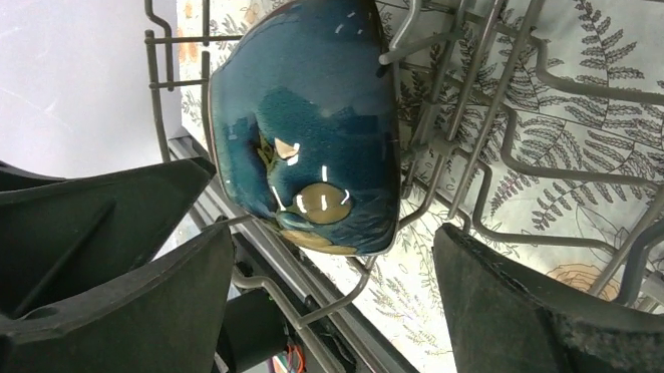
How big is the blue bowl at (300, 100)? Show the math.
Actual span ~ 9.9 cm
Edges: (286, 4), (316, 249)
Span in pixels = sqrt((316 - 286)**2 + (249 - 4)**2) = 247 px
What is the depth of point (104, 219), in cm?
16.4
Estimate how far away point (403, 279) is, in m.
0.268
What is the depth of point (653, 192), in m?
0.150
